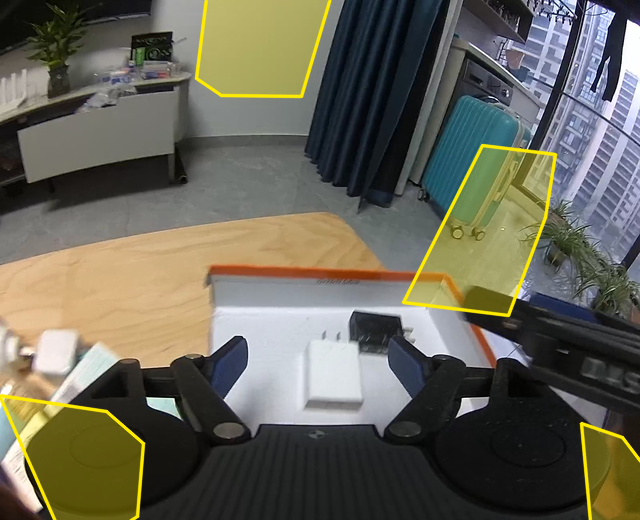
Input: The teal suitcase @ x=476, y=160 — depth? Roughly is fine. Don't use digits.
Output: Ninety-seven centimetres.
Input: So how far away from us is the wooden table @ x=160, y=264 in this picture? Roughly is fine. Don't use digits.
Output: Twenty-six centimetres.
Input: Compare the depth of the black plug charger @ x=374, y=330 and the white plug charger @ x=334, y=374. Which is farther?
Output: The black plug charger.
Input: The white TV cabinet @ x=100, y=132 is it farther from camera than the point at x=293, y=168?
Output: No.
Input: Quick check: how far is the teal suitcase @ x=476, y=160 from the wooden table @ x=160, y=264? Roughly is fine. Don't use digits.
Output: One hundred thirteen centimetres.
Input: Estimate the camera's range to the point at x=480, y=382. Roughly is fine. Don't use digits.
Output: Nine centimetres.
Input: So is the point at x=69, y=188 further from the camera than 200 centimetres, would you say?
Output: No.
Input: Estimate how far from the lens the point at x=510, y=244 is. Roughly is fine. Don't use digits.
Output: One hundred thirty centimetres.
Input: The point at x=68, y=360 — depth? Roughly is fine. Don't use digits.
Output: Fourteen centimetres.
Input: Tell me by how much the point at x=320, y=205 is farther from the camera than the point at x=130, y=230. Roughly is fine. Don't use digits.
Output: Thirty-one centimetres.
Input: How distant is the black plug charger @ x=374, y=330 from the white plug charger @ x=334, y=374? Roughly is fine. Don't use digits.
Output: Six centimetres.
